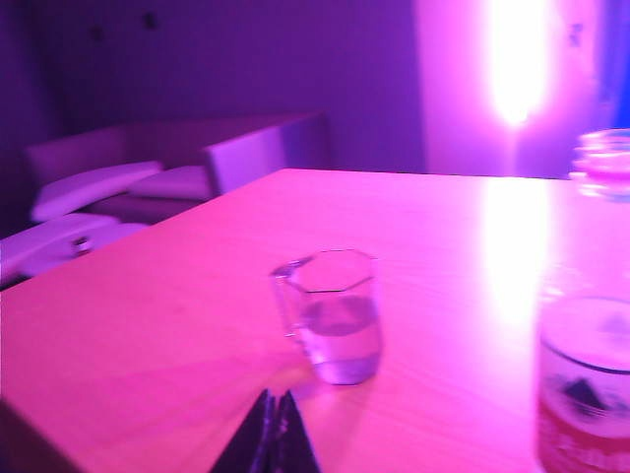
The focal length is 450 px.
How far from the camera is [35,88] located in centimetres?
291.9

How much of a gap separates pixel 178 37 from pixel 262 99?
1.882 ft

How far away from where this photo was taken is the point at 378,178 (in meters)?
1.01

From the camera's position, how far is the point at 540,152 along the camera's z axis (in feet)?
4.42

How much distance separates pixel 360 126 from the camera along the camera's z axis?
191.2cm

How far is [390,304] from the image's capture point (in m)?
0.52

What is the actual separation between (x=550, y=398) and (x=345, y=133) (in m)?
1.82

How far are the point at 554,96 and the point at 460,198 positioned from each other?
2.309 feet

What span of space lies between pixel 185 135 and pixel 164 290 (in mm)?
2043

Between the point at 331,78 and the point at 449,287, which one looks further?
the point at 331,78

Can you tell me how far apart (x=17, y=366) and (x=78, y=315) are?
0.335ft

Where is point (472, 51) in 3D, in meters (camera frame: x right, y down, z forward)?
(0.455, -0.547, 1.344)

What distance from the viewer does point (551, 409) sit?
23.5cm

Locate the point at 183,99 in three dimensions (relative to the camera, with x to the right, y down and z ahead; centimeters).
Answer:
(-75.0, -74.4, 246.0)

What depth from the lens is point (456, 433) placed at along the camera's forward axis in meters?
0.34

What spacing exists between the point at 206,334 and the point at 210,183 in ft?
4.60

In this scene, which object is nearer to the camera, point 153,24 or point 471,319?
point 471,319

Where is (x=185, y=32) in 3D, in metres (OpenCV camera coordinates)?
(-0.673, -1.011, 2.242)

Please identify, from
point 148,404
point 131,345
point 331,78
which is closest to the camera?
point 148,404

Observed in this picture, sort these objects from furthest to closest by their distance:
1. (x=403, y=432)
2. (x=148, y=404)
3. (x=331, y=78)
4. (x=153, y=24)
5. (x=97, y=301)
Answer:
(x=153, y=24)
(x=331, y=78)
(x=97, y=301)
(x=148, y=404)
(x=403, y=432)

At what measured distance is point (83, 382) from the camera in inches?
18.17

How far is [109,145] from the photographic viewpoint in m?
2.83

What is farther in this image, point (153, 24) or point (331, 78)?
point (153, 24)
